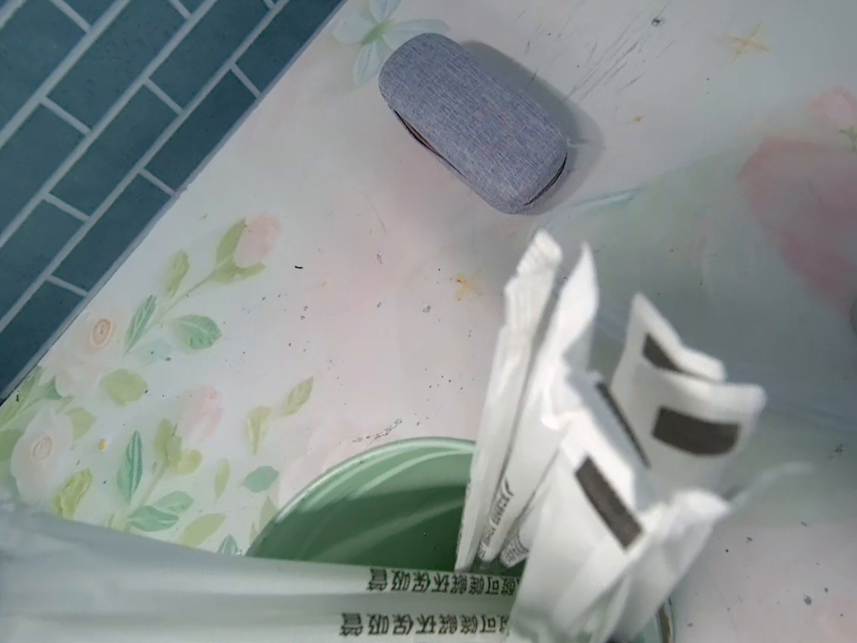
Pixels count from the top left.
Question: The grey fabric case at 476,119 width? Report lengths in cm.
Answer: Best guess: 5.9 cm.

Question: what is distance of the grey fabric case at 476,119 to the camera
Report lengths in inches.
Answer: Close to 12.5 in.

